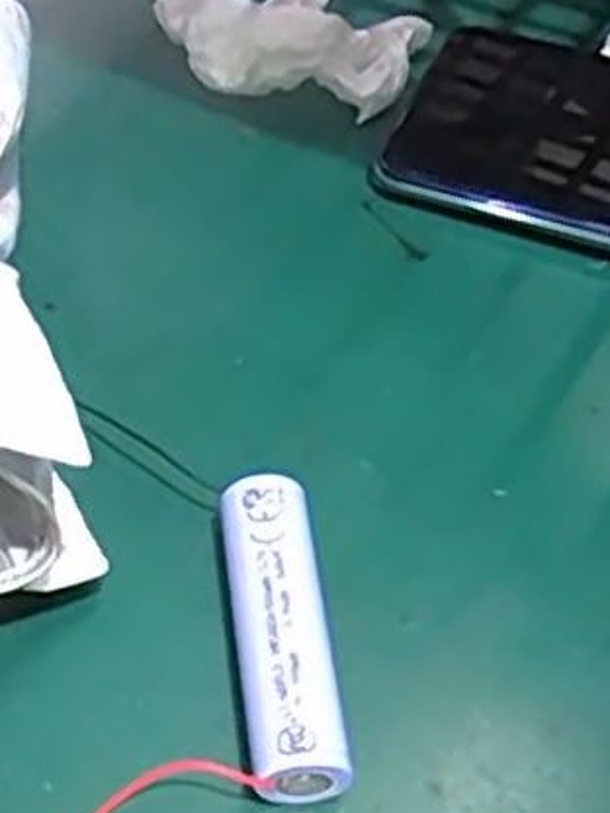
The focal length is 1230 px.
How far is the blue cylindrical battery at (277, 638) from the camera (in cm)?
24.3
